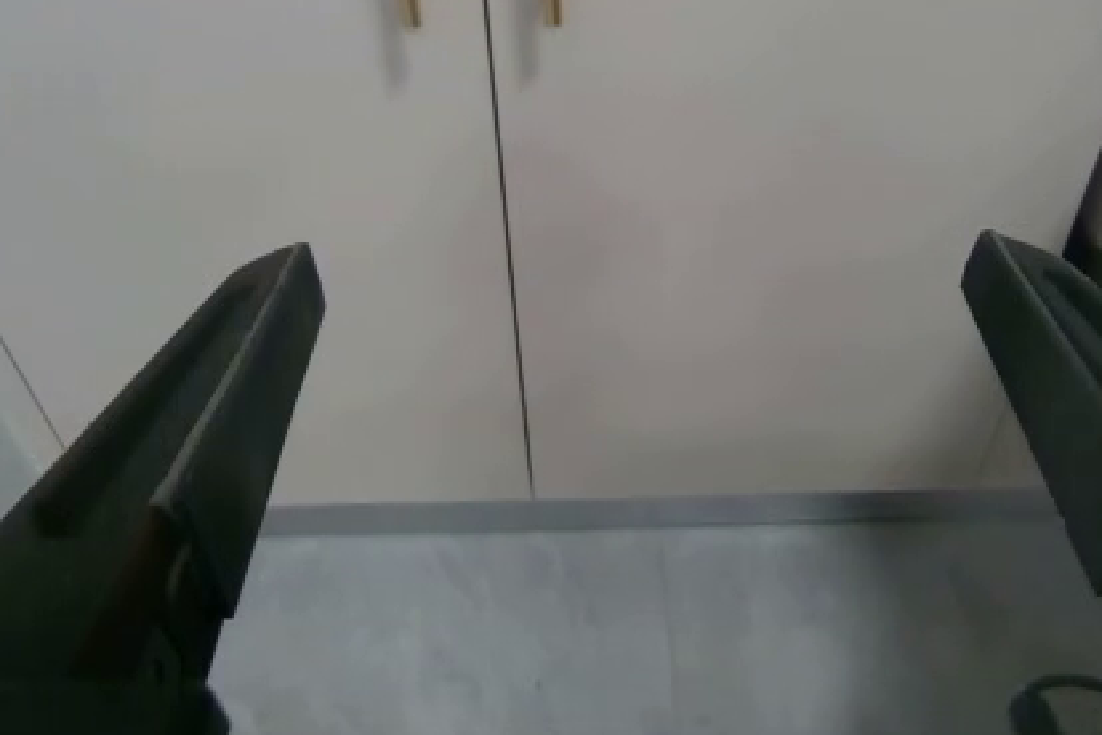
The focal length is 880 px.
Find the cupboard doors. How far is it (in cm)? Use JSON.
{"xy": [802, 110], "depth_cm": 56.9}
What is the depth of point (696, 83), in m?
0.555
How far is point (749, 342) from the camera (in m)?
0.693
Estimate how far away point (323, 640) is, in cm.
81.2
